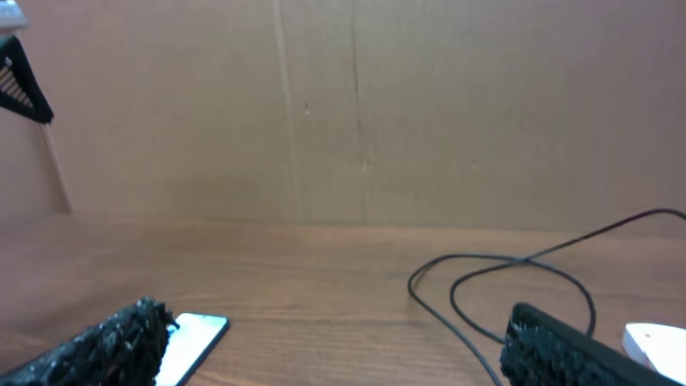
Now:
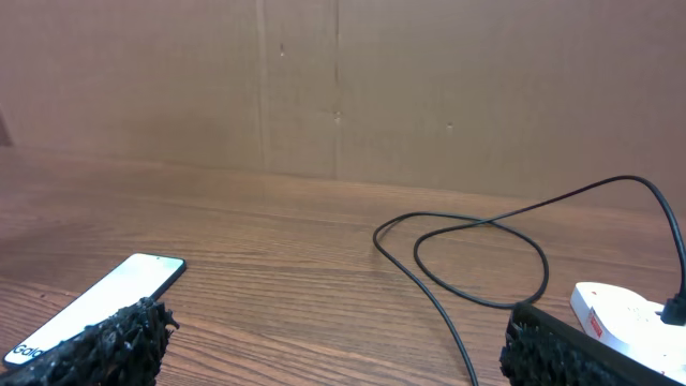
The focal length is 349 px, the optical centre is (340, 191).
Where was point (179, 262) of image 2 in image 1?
[223, 320]
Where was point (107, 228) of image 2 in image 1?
[156, 289]
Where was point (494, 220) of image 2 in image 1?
[531, 258]
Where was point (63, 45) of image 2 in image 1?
[115, 121]
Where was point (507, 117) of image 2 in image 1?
[532, 152]
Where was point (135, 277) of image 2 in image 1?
[183, 337]
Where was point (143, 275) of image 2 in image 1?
[190, 334]
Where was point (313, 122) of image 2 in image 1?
[341, 172]
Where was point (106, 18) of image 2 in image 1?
[151, 95]
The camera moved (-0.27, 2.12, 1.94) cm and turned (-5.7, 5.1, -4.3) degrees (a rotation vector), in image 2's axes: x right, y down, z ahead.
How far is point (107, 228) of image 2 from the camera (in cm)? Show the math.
Match in image 1: (156, 289)
Lens distortion: small
With the camera's turn undone = (156, 289) rotated by (5.7, -5.1, 4.3) degrees = (113, 241)
Disparity in y = 241 - 228 = 13 px
Pixels from centre = 241 - 191 = 50 px
Depth = (focal length * move down - pixels from centre * move ahead) / disparity = (349 * 2.12 - 50 * 1.94) / 13 = (739.88 - 97) / 13 = 642.88 / 13 = 49.5 cm
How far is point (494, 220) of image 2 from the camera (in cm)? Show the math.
Match in image 1: (531, 258)
Lens distortion: small
With the camera's turn undone = (531, 258) rotated by (5.7, -5.1, 4.3) degrees = (486, 233)
Disparity in y = 233 - 220 = 13 px
Pixels from centre = 233 - 191 = 42 px
Depth = (focal length * move down - pixels from centre * move ahead) / disparity = (349 * 2.12 - 42 * 1.94) / 13 = (739.88 - 81.48) / 13 = 658.4 / 13 = 50.6 cm
